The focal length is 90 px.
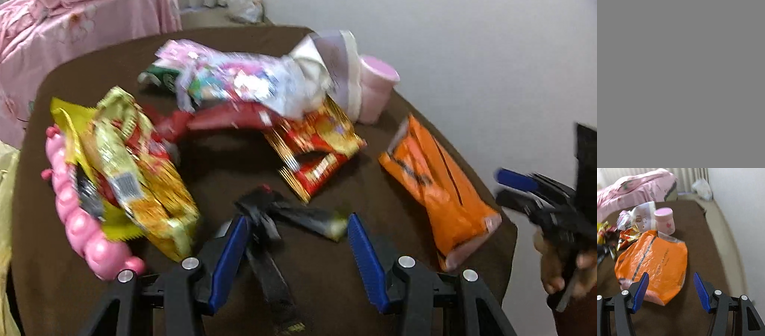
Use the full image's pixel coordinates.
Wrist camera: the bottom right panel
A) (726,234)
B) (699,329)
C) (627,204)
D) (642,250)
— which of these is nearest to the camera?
(699,329)

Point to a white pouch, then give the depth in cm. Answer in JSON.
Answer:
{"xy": [643, 217], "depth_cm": 25.5}

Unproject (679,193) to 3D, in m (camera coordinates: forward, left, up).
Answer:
(2.002, 0.009, 1.424)

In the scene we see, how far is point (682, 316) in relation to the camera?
0.129 m

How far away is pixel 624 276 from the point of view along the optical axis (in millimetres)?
127

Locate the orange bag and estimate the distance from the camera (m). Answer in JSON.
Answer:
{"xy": [654, 264], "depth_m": 0.152}

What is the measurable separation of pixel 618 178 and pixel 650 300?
3023 millimetres

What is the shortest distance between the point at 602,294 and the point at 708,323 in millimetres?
226

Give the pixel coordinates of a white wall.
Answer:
(755,223)

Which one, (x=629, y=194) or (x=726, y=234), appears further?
(x=726, y=234)

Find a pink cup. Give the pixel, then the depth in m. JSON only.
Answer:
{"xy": [666, 221], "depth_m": 0.230}

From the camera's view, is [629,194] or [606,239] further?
[629,194]

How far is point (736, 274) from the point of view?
25.93 inches

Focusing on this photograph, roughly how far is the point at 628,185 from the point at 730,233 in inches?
40.98

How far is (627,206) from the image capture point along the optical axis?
54.5cm

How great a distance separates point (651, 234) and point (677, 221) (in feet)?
0.497

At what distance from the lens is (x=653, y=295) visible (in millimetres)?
119

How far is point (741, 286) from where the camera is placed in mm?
589

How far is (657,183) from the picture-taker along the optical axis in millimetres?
693

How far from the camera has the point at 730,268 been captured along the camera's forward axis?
27.75 inches

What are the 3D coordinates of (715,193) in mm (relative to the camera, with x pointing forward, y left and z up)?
(1281, -605, 956)
